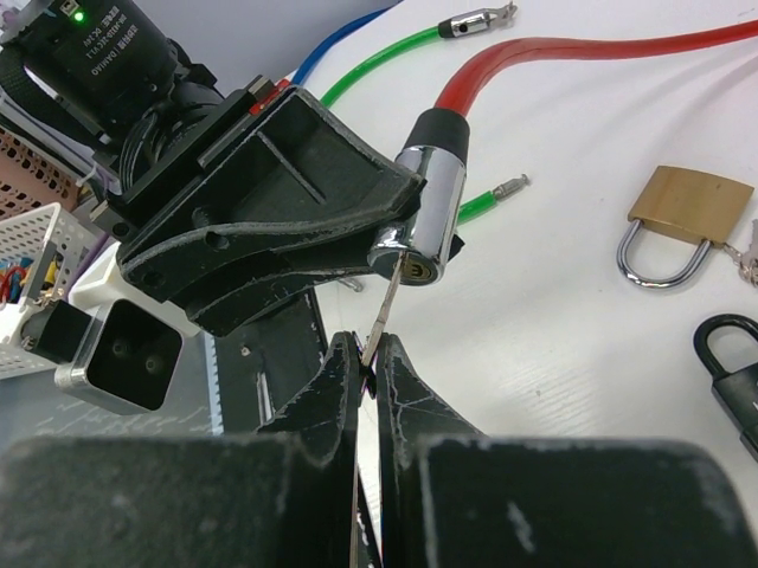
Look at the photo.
The estimate for the length of the small brass padlock located at (691, 204) is 10 centimeters.
The physical width of the small brass padlock located at (691, 204) comes out to 6 centimeters.
Relative to the camera, the lock cylinder located at (418, 237) sits at a depth of 15 centimeters.
In camera coordinates, the small brass padlock located at (691, 204) has a depth of 37 centimeters.
